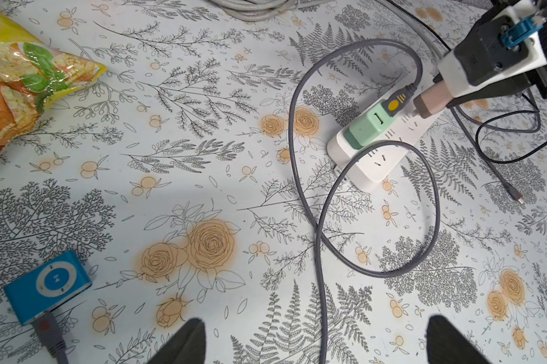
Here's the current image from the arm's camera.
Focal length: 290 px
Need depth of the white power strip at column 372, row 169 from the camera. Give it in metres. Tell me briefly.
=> Around 0.327 m.
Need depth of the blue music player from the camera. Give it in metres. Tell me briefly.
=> Around 0.200 m.
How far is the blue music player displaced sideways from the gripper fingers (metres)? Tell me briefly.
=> Just about 0.182 m left.
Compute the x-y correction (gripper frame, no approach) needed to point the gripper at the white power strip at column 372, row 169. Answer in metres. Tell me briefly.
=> Move the gripper 0.068 m right and 0.064 m down.
